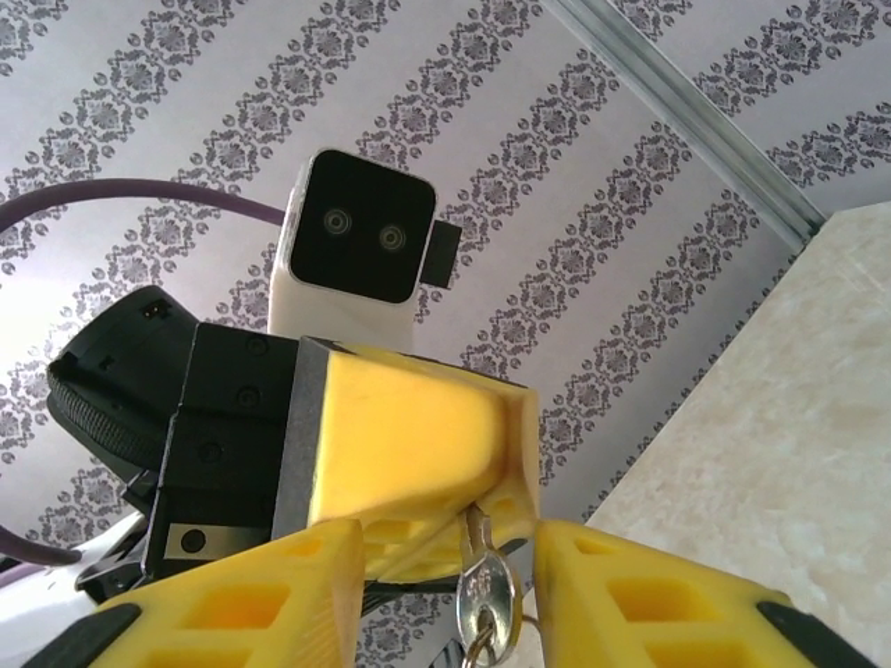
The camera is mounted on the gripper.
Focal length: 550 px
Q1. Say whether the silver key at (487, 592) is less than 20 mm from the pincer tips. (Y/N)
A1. Y

